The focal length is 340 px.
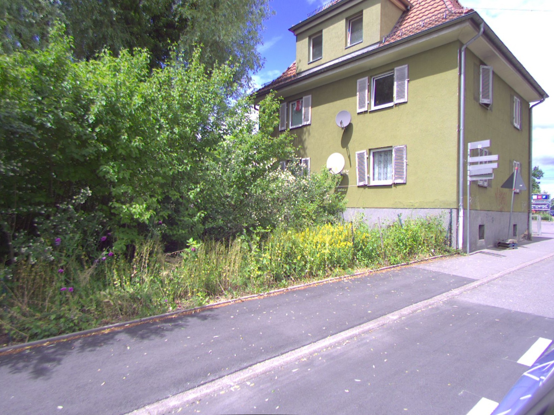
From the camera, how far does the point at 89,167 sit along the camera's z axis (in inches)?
211

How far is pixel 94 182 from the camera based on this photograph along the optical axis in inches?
215

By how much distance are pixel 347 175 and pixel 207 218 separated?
8570 mm

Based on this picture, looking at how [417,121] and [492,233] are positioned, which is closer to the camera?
[417,121]

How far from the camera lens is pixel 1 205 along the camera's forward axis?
481 centimetres

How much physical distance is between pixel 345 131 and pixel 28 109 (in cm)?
1155

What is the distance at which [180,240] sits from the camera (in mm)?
6028

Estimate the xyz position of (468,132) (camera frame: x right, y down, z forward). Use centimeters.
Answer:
(622, -235, 1153)

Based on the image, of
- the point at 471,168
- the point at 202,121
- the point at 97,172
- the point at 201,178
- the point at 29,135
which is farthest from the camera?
the point at 471,168

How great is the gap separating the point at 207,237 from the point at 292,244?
1.82 meters

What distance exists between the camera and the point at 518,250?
12430mm

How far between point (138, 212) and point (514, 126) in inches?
634

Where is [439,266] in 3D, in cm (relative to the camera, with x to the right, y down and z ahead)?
(400, 139, 873)

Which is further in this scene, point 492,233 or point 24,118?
point 492,233

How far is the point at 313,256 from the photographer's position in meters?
6.95

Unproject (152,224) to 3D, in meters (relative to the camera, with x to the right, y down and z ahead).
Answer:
(-2.07, 0.28, 5.60)

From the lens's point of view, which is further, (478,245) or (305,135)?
(305,135)

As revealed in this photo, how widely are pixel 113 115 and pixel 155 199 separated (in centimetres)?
163

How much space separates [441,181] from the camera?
37.2 ft

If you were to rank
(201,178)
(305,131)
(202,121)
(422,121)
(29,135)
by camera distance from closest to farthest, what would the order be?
(29,135) < (202,121) < (201,178) < (422,121) < (305,131)

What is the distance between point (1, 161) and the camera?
4.60 m

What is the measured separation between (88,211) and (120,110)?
170 centimetres

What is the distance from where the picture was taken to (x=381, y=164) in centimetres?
1322
